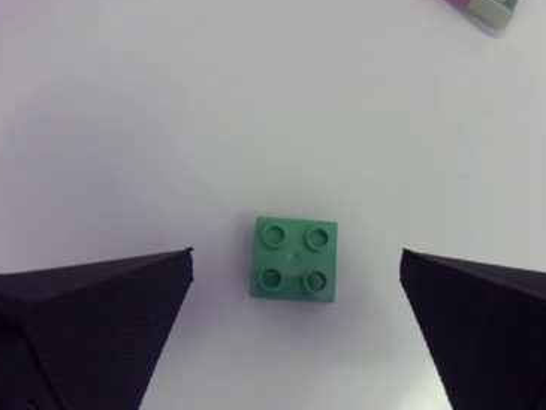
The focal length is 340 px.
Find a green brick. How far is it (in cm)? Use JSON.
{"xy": [293, 259], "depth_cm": 12.4}
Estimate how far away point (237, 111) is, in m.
0.17
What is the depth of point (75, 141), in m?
0.16
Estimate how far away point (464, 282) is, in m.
0.07
